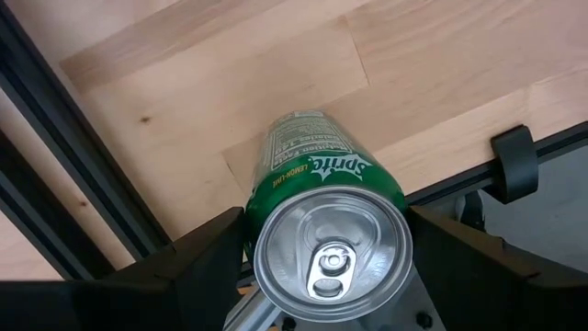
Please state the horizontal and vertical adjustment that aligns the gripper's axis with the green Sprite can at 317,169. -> Slide 0.003 m left and 0.022 m up.
